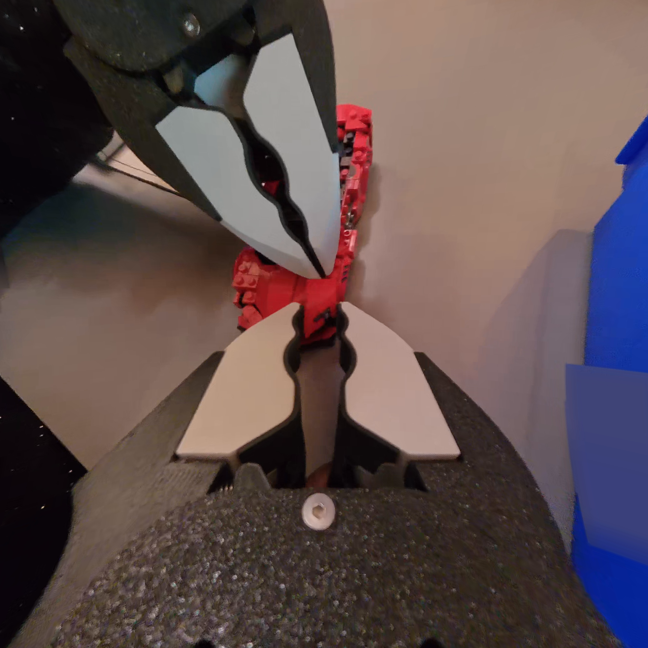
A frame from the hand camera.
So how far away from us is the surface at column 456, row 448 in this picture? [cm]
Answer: roughly 6.5 cm
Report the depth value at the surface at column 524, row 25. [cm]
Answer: roughly 23.3 cm
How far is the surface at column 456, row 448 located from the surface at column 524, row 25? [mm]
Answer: roughly 360 mm
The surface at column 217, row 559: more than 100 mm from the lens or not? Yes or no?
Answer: no
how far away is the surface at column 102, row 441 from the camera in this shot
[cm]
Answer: roughly 16.7 cm
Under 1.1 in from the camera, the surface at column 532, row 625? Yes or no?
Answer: no
